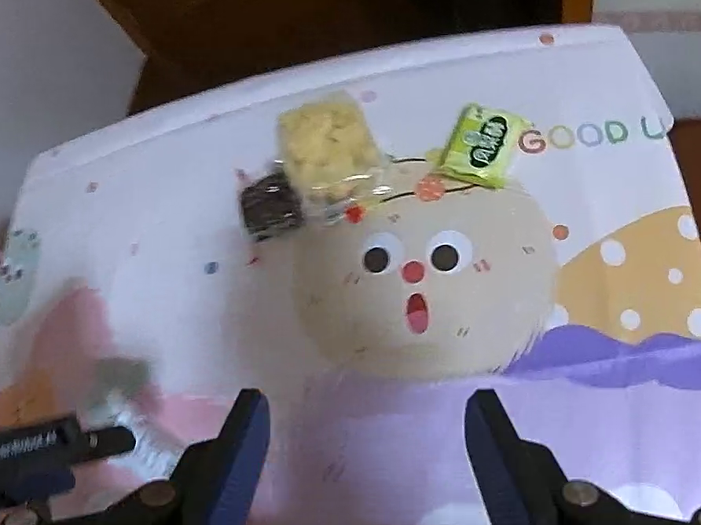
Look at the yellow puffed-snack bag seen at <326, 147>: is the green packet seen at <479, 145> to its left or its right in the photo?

right

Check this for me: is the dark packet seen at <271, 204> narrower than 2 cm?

no

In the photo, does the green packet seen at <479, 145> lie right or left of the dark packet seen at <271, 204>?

right

